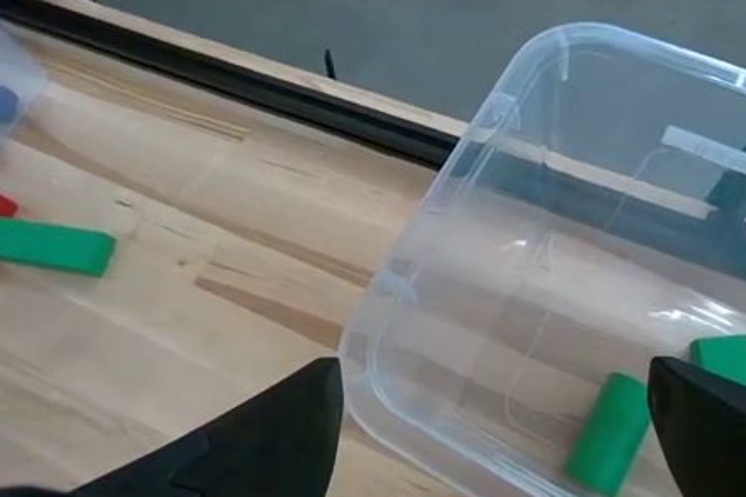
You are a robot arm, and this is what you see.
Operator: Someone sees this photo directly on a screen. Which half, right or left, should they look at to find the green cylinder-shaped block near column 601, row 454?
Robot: Right
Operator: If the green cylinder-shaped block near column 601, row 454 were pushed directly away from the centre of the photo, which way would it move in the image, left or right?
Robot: Right
